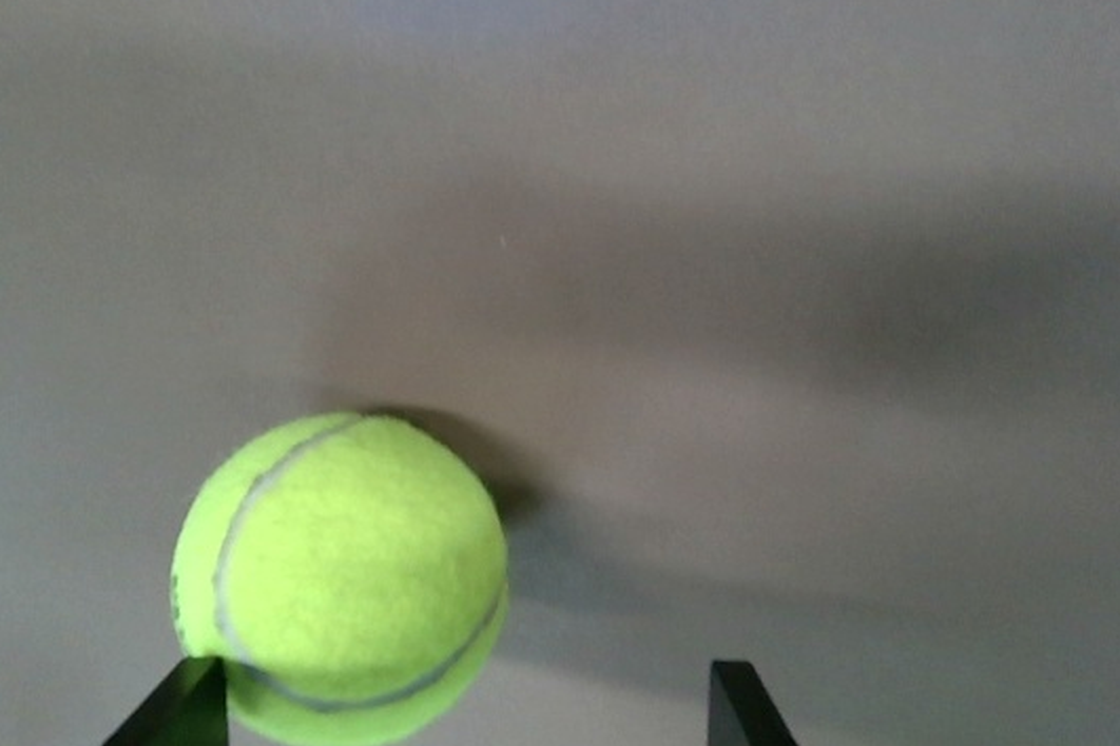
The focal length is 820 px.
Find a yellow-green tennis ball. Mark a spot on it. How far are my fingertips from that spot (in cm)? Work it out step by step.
Where the fingertips would meet: at (476, 677), depth ~ 16.4 cm
Yellow-green tennis ball: at (340, 557), depth ~ 14.0 cm
Forward = object depth - fingertip depth = 14.0 - 16.4 = -2.4 cm
Right of the fingertips ~ -2.2 cm
Down from the fingertips ~ -2.9 cm
Straight-line distance = sqrt(forward**2 + right**2 + down**2) = sqrt((-2.4)**2 + (-2.2)**2 + (-2.9)**2) = 4.4 cm
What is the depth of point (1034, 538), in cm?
14.5
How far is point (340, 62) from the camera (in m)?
0.14
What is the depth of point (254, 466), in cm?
14.8
